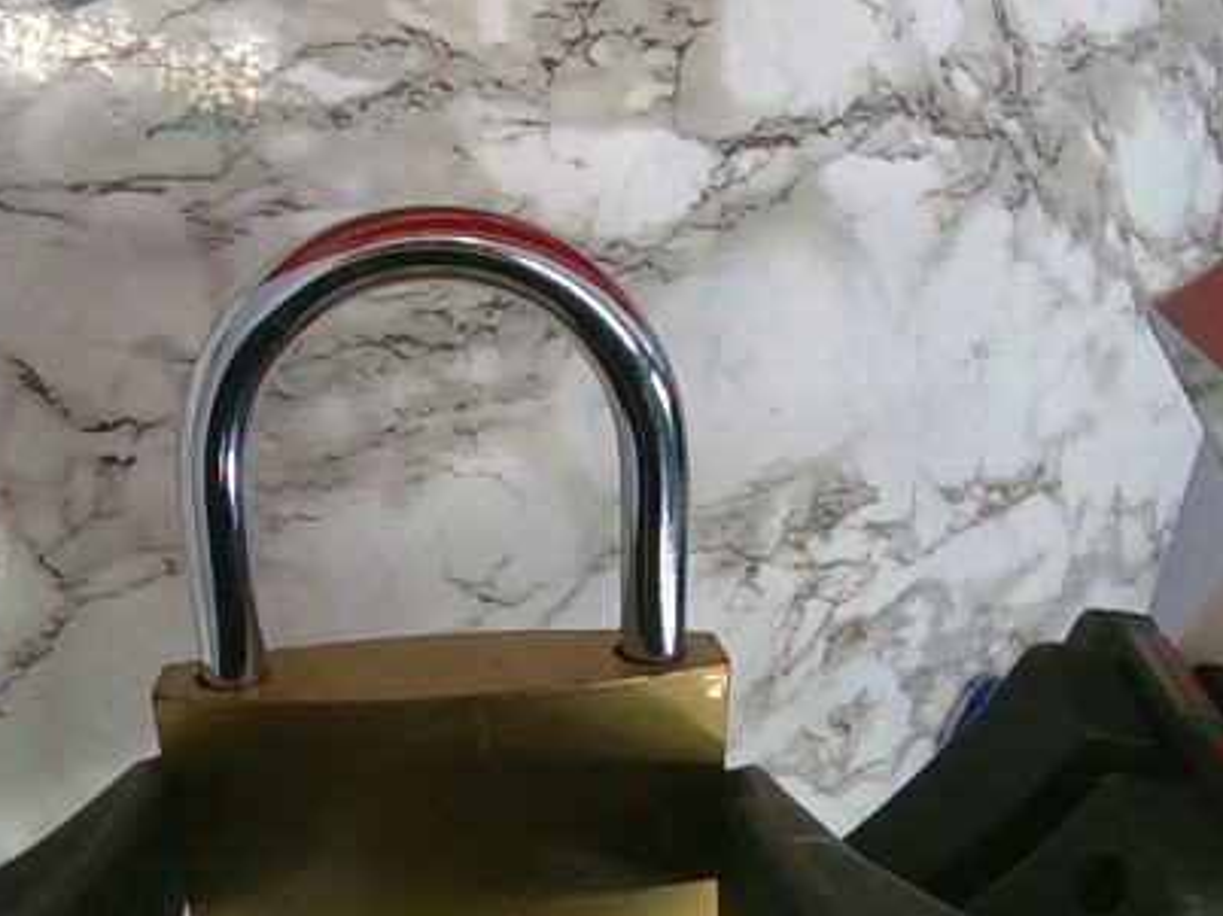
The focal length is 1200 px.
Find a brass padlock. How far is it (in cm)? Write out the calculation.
Location: (457, 832)
Edge pixels: (199, 626), (682, 626)
Span in the image = 682 - 199 = 483 px
True span ≈ 5.4 cm
Depth = focal length * true span / span in the image = 1200 * 5.4 / 483 = 13.4 cm
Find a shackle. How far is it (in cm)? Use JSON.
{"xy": [384, 248], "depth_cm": 11.8}
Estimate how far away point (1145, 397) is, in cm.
52.3
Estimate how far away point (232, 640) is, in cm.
13.2
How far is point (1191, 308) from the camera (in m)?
0.14
